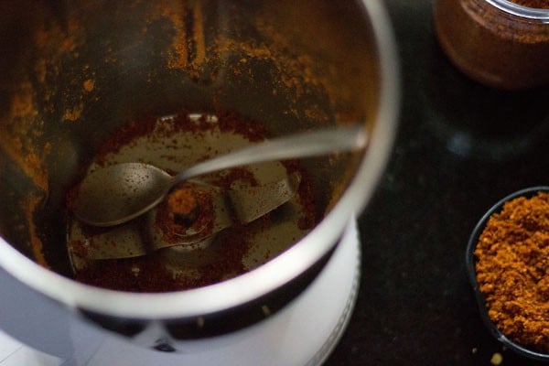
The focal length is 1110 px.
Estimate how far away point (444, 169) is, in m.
0.45
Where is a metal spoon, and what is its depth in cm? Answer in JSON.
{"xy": [155, 182], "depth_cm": 43.9}
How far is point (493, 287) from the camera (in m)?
0.41
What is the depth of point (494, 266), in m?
0.42
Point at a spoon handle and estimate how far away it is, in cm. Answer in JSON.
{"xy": [284, 149], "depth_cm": 40.8}
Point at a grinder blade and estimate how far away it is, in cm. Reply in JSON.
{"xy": [185, 239], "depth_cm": 42.7}
